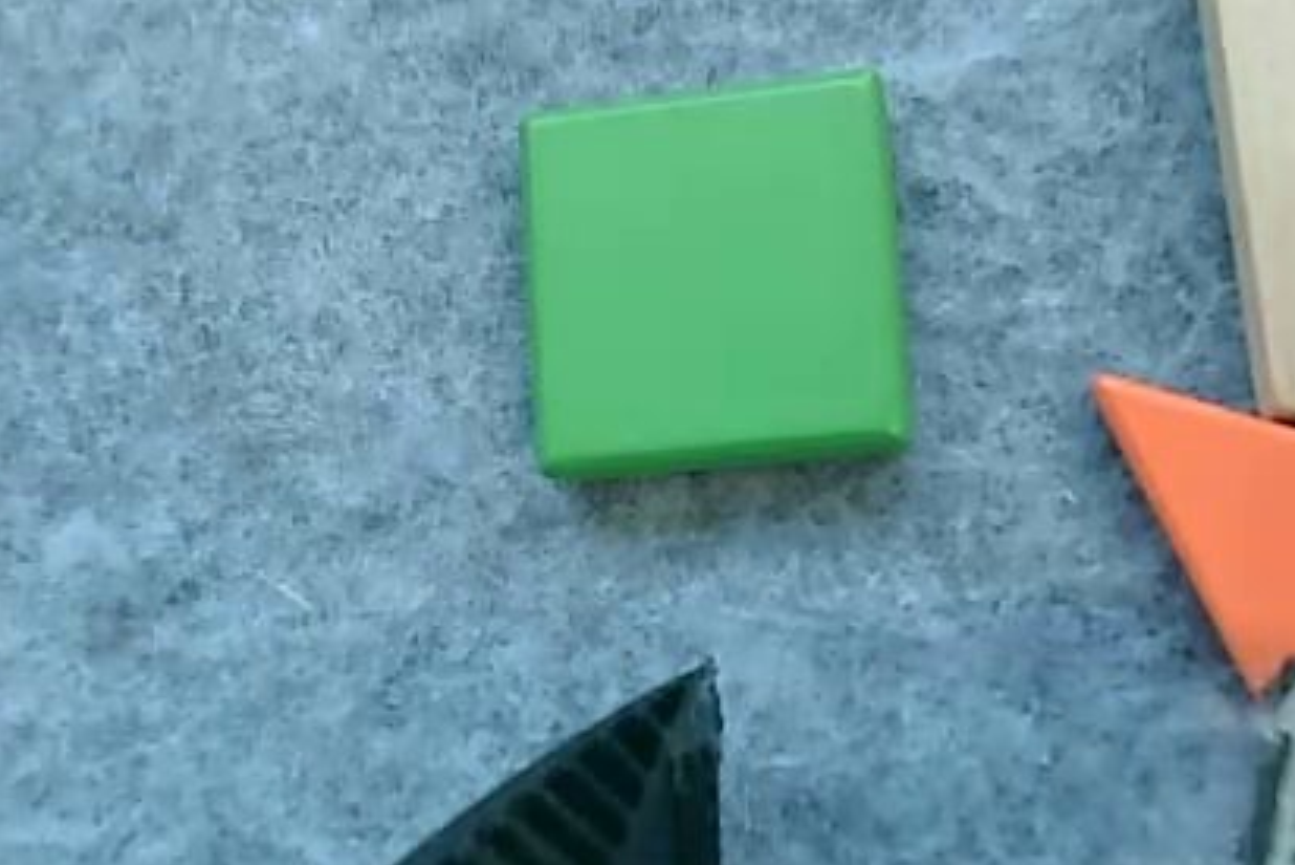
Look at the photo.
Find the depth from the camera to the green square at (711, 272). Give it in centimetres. Approximately 12.9 centimetres
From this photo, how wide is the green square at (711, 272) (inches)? Approximately 1.4 inches
